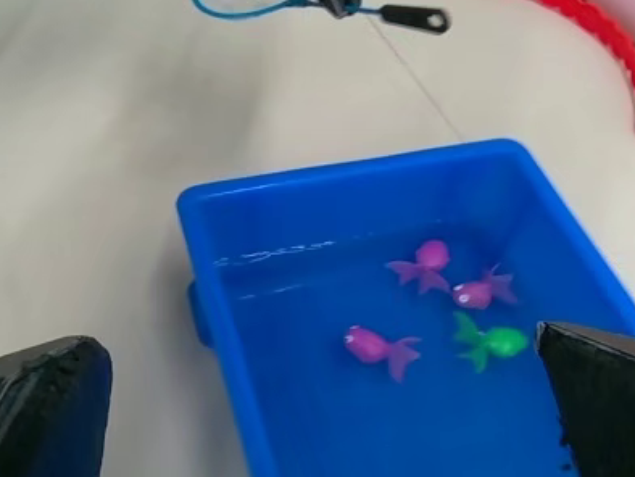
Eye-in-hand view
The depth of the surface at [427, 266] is 14.2 inches.
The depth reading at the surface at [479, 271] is 14.4 inches.
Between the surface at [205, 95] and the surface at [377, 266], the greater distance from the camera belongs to the surface at [205, 95].
